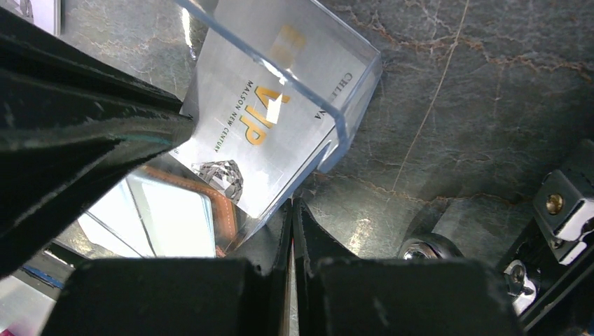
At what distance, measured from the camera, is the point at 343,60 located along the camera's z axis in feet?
0.315

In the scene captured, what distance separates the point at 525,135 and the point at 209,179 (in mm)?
125

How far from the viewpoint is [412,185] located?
12.7 cm

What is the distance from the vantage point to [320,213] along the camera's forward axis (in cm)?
15.3

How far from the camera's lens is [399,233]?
5.57 inches

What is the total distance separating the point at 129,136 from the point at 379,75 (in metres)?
0.084

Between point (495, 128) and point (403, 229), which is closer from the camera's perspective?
point (495, 128)

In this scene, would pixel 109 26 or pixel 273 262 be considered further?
pixel 109 26

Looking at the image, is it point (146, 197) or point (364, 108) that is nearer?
point (364, 108)

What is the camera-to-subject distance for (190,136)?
5.12 inches

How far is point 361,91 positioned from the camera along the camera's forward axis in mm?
101

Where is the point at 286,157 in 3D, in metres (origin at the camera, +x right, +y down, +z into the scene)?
(-0.003, -0.005, 0.119)

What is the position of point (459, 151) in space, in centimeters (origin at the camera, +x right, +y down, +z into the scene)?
(6.1, -0.7, 11.2)

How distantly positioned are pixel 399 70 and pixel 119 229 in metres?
0.215

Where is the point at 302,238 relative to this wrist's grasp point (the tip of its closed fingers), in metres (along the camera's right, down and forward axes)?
(0.003, 0.004, -0.057)

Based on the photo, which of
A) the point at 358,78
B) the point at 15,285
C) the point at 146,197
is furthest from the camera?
the point at 15,285

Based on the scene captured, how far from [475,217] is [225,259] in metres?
0.121

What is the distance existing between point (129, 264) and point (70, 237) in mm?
324

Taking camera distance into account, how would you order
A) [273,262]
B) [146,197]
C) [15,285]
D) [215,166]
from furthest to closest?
1. [15,285]
2. [146,197]
3. [215,166]
4. [273,262]

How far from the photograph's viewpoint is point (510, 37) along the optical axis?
9.0cm

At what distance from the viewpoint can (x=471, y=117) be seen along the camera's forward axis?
0.344ft

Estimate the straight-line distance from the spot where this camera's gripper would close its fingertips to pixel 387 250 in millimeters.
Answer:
52

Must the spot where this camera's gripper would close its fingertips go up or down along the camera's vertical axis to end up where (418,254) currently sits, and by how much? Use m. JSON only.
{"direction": "down", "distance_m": 0.020}

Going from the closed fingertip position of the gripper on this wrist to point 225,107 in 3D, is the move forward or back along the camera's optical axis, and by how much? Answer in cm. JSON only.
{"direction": "back", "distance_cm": 3.1}

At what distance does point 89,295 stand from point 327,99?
0.083m

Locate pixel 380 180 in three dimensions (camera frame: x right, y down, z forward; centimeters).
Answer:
(3.7, 0.5, 13.1)

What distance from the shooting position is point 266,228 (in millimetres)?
101
